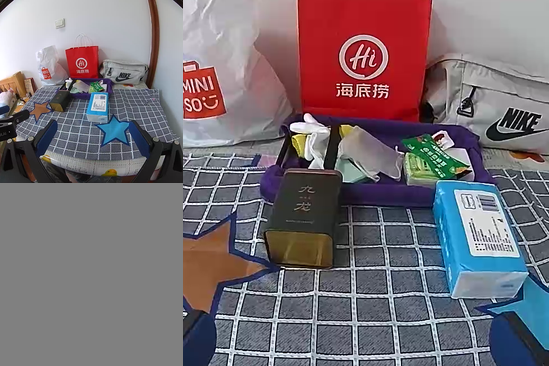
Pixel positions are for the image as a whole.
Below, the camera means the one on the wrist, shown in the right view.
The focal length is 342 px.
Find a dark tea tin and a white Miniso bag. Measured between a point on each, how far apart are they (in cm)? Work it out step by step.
Dark tea tin: pixel (303, 217), depth ≈ 38.5 cm
White Miniso bag: pixel (208, 66), depth ≈ 46.1 cm
Gap in the image plane ≈ 29.0 cm
Depth gap = 46.1 - 38.5 = 7.6 cm
Distance = sqrt(gap in the image plane^2 + depth gap^2) = sqrt(29.0^2 + 7.6^2) = 30.0 cm
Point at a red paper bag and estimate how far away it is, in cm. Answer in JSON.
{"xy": [364, 52], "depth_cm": 54.3}
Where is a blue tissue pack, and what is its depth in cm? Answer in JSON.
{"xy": [478, 241], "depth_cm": 37.5}
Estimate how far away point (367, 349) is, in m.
0.33
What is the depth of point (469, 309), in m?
0.37
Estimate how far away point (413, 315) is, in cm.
36.6
